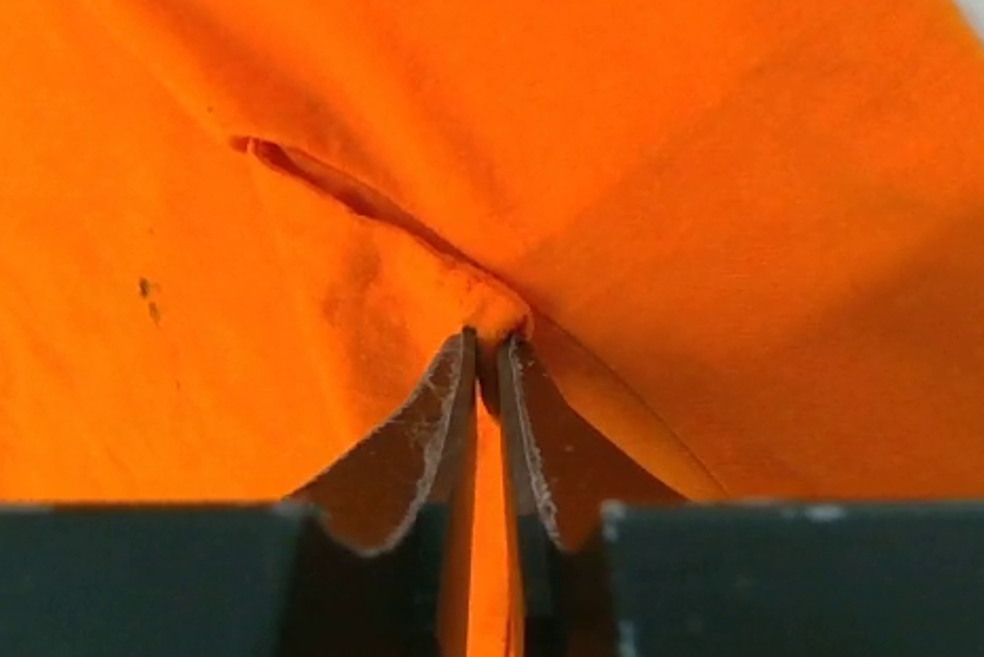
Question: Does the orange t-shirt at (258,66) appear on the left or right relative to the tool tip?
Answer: Left.

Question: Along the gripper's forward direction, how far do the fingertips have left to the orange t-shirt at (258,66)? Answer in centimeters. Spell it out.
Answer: Five centimetres.

